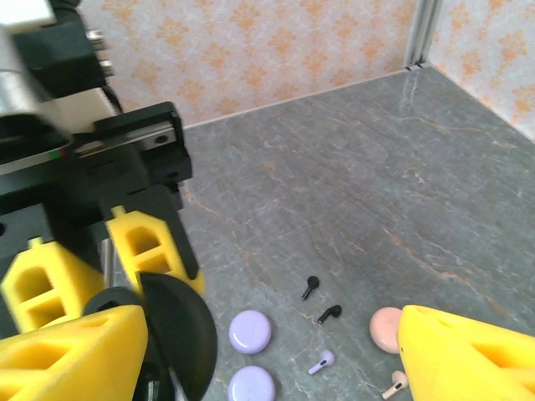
fingertips → the pink earbud near (394,385): 0.310 metres
closer_to_gripper the lid or the pink case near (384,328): The lid
the lavender earbud near (322,362) forward offset from the gripper tips along the gripper's axis: 0.173 metres
lateral correction for the lavender earbud near (322,362): Right
